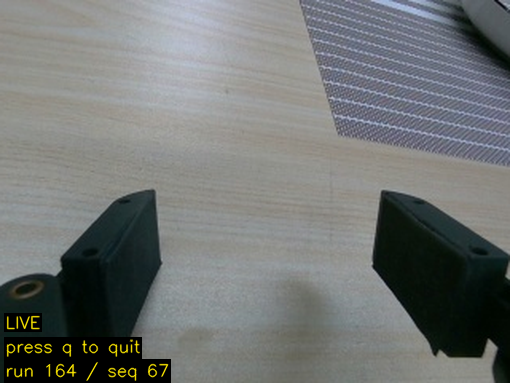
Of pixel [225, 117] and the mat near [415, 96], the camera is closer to pixel [225, 117].
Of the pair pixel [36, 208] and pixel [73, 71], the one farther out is pixel [73, 71].
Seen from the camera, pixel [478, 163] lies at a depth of 19 centimetres.
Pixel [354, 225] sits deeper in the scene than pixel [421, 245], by 6 centimetres.
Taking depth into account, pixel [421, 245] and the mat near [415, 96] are 16 centimetres apart.
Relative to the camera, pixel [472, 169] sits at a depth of 18 centimetres.
